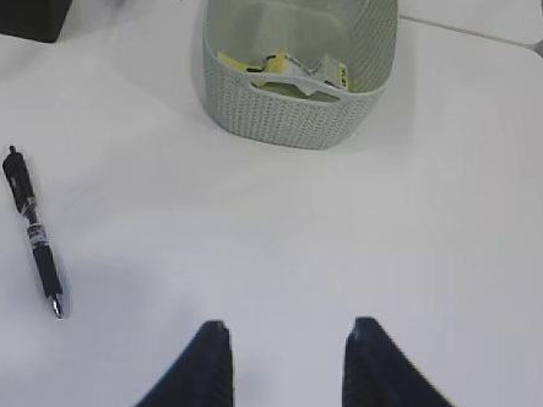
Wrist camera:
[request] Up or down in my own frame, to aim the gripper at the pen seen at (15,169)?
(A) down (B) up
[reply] (A)
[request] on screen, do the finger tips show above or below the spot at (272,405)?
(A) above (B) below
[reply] (A)
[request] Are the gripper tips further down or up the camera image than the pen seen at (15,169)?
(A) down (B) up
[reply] (A)
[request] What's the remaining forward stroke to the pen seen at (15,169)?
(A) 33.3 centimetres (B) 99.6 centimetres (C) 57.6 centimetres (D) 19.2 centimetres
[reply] (A)
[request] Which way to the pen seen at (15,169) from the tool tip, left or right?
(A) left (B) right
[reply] (A)
